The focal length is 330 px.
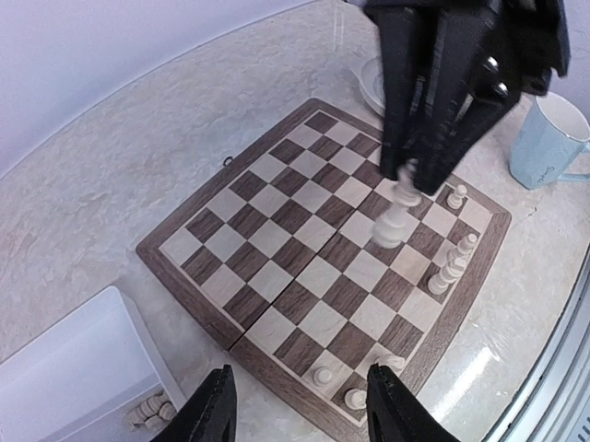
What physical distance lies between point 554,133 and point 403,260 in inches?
8.80

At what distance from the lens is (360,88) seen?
425 millimetres

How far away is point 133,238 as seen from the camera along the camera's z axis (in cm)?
33.6

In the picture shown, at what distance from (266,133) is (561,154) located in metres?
0.348

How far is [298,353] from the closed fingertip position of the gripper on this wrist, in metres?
0.162

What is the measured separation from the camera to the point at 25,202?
37.2 cm

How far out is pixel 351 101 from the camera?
1.433 feet

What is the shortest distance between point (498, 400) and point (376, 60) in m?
0.486

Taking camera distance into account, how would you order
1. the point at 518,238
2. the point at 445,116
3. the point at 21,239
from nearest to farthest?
1. the point at 445,116
2. the point at 518,238
3. the point at 21,239

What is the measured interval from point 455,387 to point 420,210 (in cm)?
17.6

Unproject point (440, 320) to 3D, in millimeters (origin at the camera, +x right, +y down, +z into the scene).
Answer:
(125, 86, 255)

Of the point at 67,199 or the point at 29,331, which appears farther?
the point at 67,199

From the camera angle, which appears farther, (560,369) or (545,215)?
(545,215)

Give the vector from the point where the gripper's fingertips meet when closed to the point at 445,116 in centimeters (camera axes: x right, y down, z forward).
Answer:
(5.6, -9.1, 1.8)

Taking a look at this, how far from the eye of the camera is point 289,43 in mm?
531

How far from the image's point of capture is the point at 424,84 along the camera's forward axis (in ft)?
0.424

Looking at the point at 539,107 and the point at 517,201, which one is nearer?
the point at 539,107

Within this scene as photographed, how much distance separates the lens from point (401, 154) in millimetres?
138

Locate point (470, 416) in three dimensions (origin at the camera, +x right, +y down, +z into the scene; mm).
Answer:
(158, 177, 229)

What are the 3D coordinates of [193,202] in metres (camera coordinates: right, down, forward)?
(-0.107, -0.020, 0.326)

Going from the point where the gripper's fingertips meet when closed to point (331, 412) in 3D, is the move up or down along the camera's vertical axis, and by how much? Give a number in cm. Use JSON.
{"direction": "down", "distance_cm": 9.7}

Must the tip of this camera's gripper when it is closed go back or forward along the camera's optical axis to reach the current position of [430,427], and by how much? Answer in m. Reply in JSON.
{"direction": "back", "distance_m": 0.036}

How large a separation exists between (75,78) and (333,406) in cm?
60.6

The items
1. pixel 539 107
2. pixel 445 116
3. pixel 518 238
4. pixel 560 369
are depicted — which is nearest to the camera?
pixel 445 116

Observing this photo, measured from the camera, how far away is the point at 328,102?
1.434 feet

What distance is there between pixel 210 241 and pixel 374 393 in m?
0.239

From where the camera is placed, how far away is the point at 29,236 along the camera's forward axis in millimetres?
342
